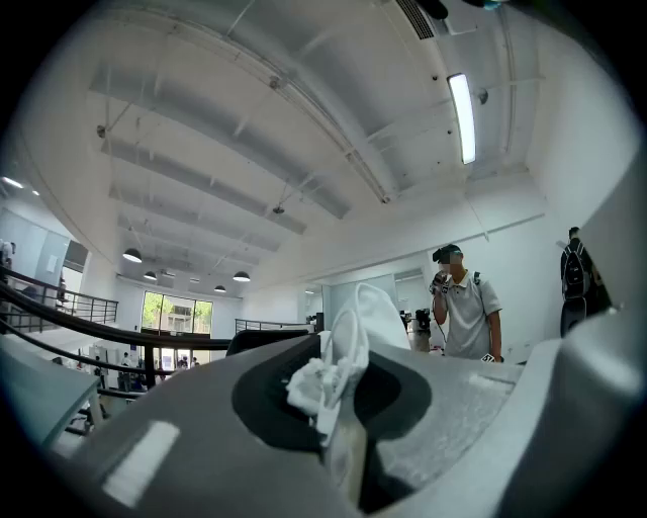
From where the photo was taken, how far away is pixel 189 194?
2.67 m

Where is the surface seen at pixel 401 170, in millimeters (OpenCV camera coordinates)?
(1359, -1645, 2372)

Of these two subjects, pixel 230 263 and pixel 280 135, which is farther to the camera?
pixel 230 263

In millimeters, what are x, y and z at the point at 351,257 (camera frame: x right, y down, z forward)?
(548, -81, 3376)

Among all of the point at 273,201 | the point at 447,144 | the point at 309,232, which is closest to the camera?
the point at 447,144

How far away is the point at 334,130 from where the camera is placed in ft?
5.35

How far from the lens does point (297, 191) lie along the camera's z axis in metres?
2.88

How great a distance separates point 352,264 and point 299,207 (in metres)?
1.84

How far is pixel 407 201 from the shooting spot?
9.003 ft

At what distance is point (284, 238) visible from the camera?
192.18 inches

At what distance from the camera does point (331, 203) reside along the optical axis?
342.5 cm

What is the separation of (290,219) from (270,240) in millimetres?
1404

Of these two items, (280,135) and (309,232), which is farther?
(309,232)

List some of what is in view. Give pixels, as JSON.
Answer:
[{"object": "white cloth", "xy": [338, 369]}]

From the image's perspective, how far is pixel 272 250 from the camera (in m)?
5.17

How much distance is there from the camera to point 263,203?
3.38 meters

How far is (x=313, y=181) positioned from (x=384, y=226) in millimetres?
1679

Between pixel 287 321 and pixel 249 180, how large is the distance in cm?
406.0
